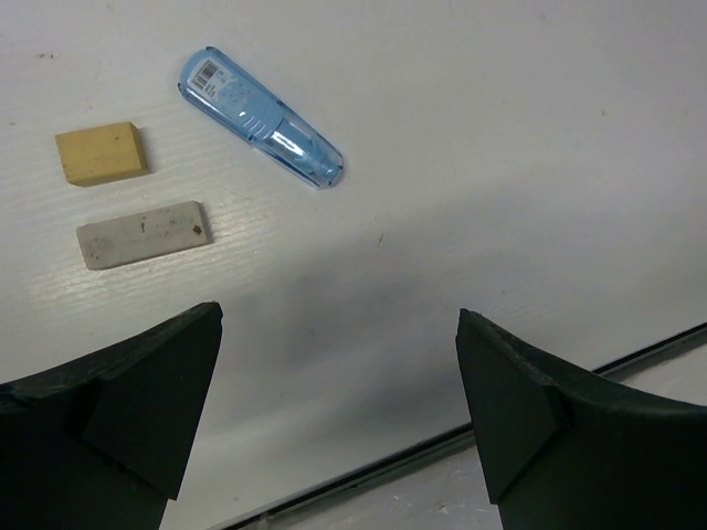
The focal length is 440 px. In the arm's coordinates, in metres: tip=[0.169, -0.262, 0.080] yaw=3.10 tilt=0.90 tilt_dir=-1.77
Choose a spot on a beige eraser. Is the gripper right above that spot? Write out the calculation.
Beige eraser: at (106, 154)
Where the gripper would land: (315, 302)
Error right in the picture ≈ -0.094 m
Error up in the picture ≈ 0.066 m
Picture right, in the arm's axes = (cos(yaw), sin(yaw)) = (cos(3.10), sin(3.10)) = (-0.999, 0.042)
Picture up, in the arm's axes = (-sin(yaw), cos(yaw)) = (-0.042, -0.999)
Move = error right · picture right + error up · picture up = -0.094 · (-0.999, 0.042) + 0.066 · (-0.042, -0.999) = (0.091, -0.070) m
Target = tip + move = (0.169, -0.262) + (0.091, -0.070) = (0.260, -0.332) m
Length of the move = √(0.091² + (-0.070)²) = 0.115 m
Lined up (within 0.02 m)? 0.115 ≥ 0.02, so no
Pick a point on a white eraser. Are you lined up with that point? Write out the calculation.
White eraser: at (118, 242)
Where the gripper would land: (315, 302)
Error right in the picture ≈ -0.089 m
Error up in the picture ≈ 0.027 m
Picture right, in the arm's axes = (cos(yaw), sin(yaw)) = (cos(3.10), sin(3.10)) = (-0.999, 0.042)
Picture up, in the arm's axes = (-sin(yaw), cos(yaw)) = (-0.042, -0.999)
Move = error right · picture right + error up · picture up = -0.089 · (-0.999, 0.042) + 0.027 · (-0.042, -0.999) = (0.088, -0.031) m
Target = tip + move = (0.169, -0.262) + (0.088, -0.031) = (0.257, -0.293) m
Length of the move = √(0.088² + (-0.031)²) = 0.093 m
Lined up (within 0.02 m)? 0.093 ≥ 0.02, so no
